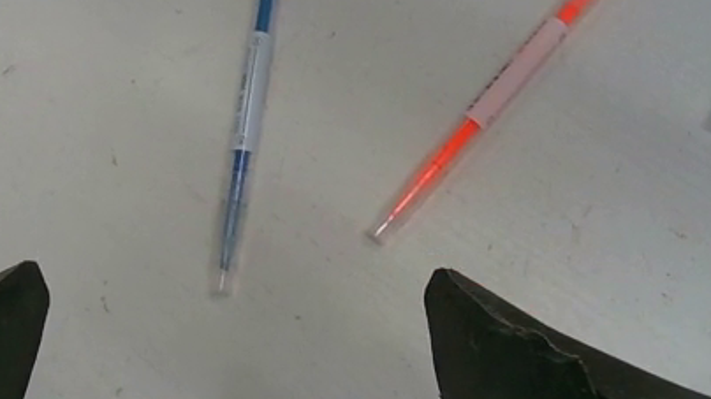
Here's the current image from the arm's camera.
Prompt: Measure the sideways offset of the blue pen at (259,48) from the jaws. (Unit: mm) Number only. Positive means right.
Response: 4

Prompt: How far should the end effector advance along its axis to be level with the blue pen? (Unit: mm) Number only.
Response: 137

